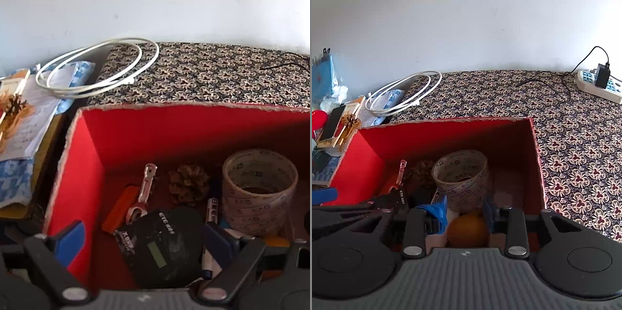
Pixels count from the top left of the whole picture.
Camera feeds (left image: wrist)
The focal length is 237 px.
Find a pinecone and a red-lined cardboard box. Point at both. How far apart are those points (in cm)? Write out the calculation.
Pinecone: at (189, 181), depth ≈ 26.7 cm
Red-lined cardboard box: at (87, 159), depth ≈ 24.6 cm
Gap across the image ≈ 11.4 cm
Depth gap = 26.7 - 24.6 = 2.1 cm
Distance = sqrt(gap across the image^2 + depth gap^2) = sqrt(11.4^2 + 2.1^2) = 11.6 cm
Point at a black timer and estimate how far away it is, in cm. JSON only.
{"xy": [164, 248], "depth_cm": 22.5}
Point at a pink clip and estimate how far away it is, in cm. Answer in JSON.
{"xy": [146, 184], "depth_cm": 28.0}
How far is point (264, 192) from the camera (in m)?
0.273
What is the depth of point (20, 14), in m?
0.474
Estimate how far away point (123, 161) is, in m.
0.288
